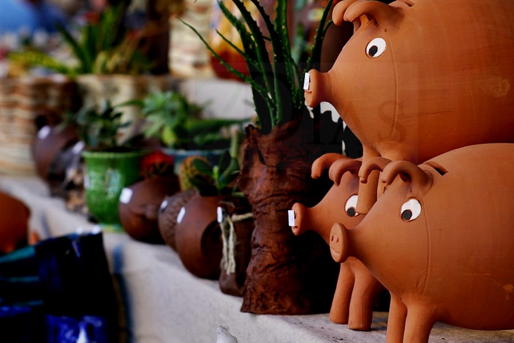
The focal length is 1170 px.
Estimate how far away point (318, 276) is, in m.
1.059
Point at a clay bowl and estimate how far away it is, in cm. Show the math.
Location: (200, 237)
Edge pixels: (198, 194), (202, 277)
Apparent span = √((202 - 198)² + (277 - 194)²) = 83 px
True span ≈ 8.2 cm
Depth = focal length · true span / apparent span = 1170 · 8.2 / 83 = 115.6 cm
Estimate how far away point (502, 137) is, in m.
0.928
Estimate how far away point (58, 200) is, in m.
1.623
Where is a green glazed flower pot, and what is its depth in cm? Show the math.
Location: (109, 181)
Edge pixels: (97, 218), (118, 152)
Apparent span = √((118 - 97)² + (218 - 152)²) = 69 px
True span ≈ 8.3 cm
Depth = focal length · true span / apparent span = 1170 · 8.3 / 69 = 140.7 cm
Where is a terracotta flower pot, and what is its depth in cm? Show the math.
Location: (274, 239)
Edge pixels: (277, 126), (291, 313)
Apparent span = √((291 - 277)² + (313 - 126)²) = 188 px
True span ≈ 16.7 cm
Depth = focal length · true span / apparent span = 1170 · 16.7 / 188 = 103.9 cm
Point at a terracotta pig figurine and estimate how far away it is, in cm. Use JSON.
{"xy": [455, 73], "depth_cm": 91.2}
